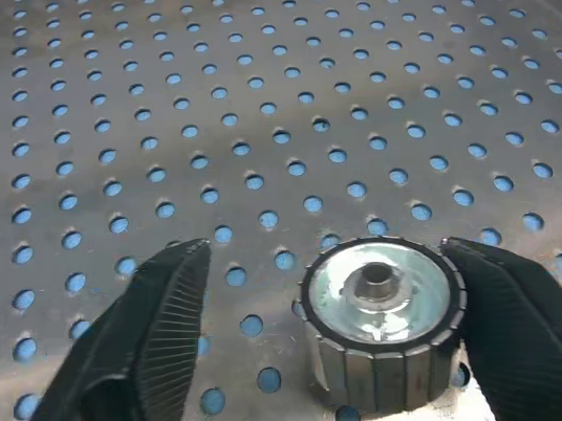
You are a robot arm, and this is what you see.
**How much distance separates the camera from the spot at pixel 476,177 (centimetres)? No need to be exact. Leave out the unit.**
15

**Is it the case that the spot at pixel 11,348 lies farther from the camera than the spot at pixel 311,171?**
no

**Estimate how far from the lens the spot at pixel 196,249 is. Report lengths in centimetres. No need to be exact. Leave out the unit.**
10

**Please compare the spot at pixel 387,283 and the spot at pixel 532,169 and say which is nearer to the camera.**
spot at pixel 387,283

**From this vantage point, how far off is the spot at pixel 187,79 (centimetres)? No need to be exact. Leave out the unit.**
19

**In three-dimensional space, how far apart are the spot at pixel 532,169 and the spot at pixel 187,79 (centimetres)? No need to be exact. Leave out the unit.**
15

